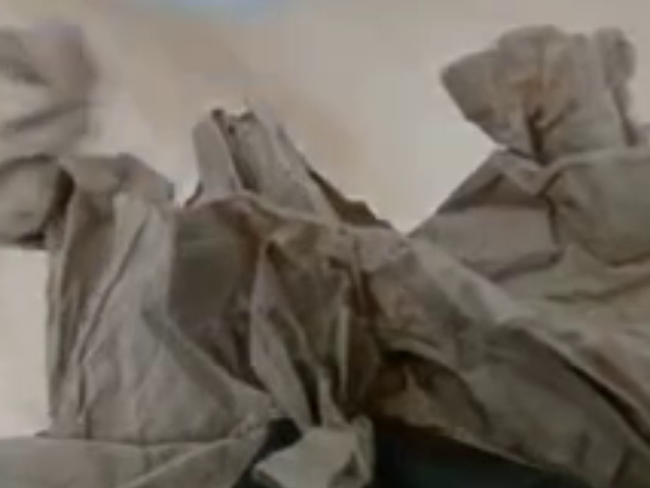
Compute the norm of the vector from the surface at [291, 269] to the surface at [416, 355].
1.8 centimetres.

What's the z-distance of the surface at [569, 68] from the camera?
12.6 centimetres.

So how much further back is the surface at [373, 199] than the surface at [422, 282], then?
26.0 centimetres.

Say the depth of the surface at [4, 108].
39.3 centimetres.

distance camera the surface at [291, 269]
11.8 centimetres.

How far does the surface at [422, 282] sit from the surface at [178, 483]?
3.6 centimetres.

Please tell me the depth of the surface at [178, 483] as seen from the camera.
11.2 centimetres.

Let me know the depth of the surface at [416, 355].
11.5 centimetres.

